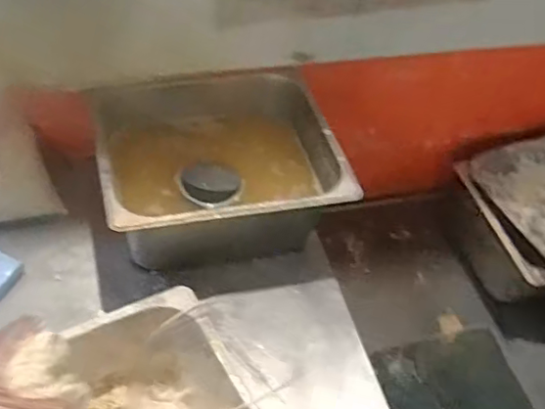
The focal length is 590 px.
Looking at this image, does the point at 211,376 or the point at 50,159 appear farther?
the point at 50,159

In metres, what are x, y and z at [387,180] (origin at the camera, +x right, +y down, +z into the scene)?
(0.222, -0.044, 1.192)

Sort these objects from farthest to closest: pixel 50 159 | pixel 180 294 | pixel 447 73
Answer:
1. pixel 447 73
2. pixel 50 159
3. pixel 180 294

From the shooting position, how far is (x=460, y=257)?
1196mm

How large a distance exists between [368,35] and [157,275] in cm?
47.0

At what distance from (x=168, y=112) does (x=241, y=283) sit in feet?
0.885

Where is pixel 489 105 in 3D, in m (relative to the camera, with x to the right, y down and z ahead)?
(0.391, -0.177, 1.147)

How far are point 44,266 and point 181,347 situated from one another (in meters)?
0.249

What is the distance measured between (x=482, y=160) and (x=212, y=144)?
588 mm

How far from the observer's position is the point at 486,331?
1.067m

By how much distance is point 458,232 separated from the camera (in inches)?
47.13

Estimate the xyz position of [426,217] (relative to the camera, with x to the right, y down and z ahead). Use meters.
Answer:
(0.301, 0.029, 1.211)

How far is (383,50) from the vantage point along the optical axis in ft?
3.083

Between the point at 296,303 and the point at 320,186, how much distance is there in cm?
17.7

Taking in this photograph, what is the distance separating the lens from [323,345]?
770 millimetres

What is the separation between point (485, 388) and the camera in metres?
0.992

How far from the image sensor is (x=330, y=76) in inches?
43.48

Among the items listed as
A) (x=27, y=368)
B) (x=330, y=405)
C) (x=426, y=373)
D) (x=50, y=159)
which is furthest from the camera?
(x=426, y=373)

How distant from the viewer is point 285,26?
0.866 metres

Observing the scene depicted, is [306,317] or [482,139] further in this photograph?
[482,139]

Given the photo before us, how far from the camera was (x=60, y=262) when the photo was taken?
79.4cm

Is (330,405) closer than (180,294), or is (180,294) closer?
(180,294)

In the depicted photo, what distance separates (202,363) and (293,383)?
0.408ft
